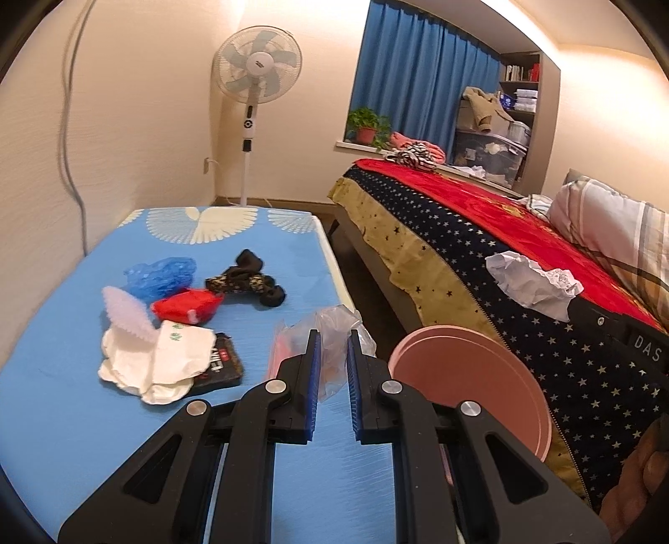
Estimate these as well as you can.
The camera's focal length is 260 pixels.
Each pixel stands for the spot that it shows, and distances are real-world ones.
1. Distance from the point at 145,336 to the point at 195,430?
Taking depth into account, the point at 195,430 and the point at 145,336 are 8.4 inches apart.
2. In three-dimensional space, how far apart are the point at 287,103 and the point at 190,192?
The Euclidean distance from the point at 287,103 to the point at 190,192 measures 31.8 inches.
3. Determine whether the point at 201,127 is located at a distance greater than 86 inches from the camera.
No
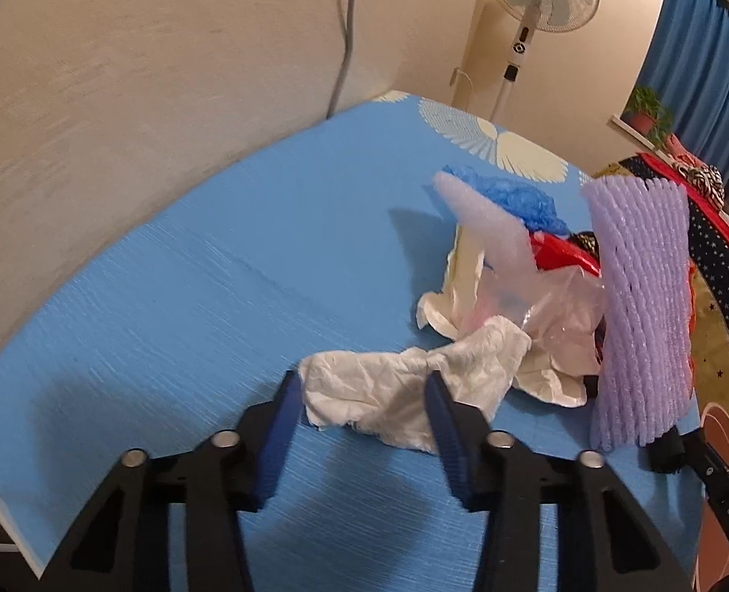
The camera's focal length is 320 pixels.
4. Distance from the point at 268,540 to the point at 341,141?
Taking depth into account, the point at 341,141 and the point at 268,540 are 12.8 inches apart.
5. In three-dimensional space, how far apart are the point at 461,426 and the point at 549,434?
The Euclidean distance from the point at 461,426 to the point at 549,434 measures 3.8 inches.
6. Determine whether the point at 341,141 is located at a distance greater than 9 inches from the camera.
Yes
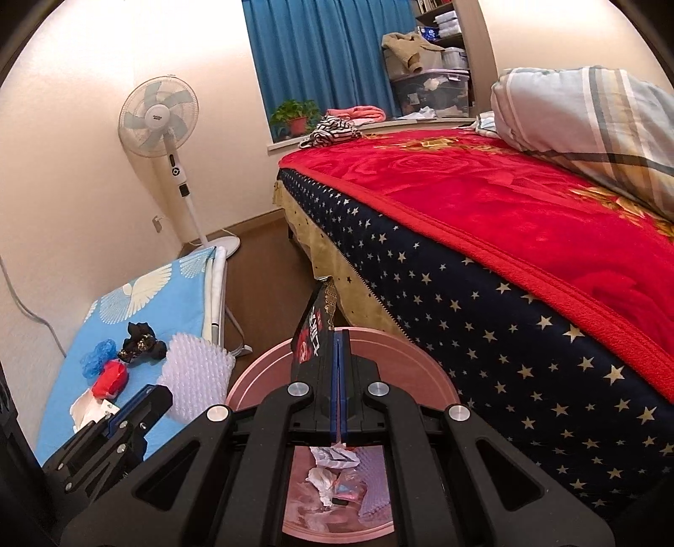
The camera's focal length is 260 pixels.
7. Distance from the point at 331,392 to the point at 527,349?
Taking depth into account, the point at 527,349 and the point at 331,392 are 5.4 inches apart.
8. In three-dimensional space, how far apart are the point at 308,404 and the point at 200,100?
The Euclidean distance from the point at 308,404 to the point at 200,100 measures 67.5 inches.
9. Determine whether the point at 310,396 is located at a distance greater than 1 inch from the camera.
Yes
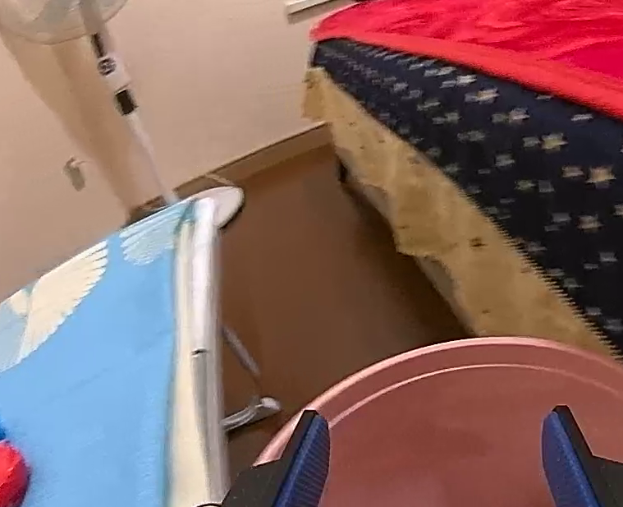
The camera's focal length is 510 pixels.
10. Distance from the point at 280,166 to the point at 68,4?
Taking depth into account, the point at 68,4 and the point at 280,166 are 35.8 inches apart.
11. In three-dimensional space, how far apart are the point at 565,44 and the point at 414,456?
The Euclidean distance from the point at 565,44 to the point at 414,456 measures 11.1 inches.
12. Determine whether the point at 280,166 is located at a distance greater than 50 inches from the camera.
Yes
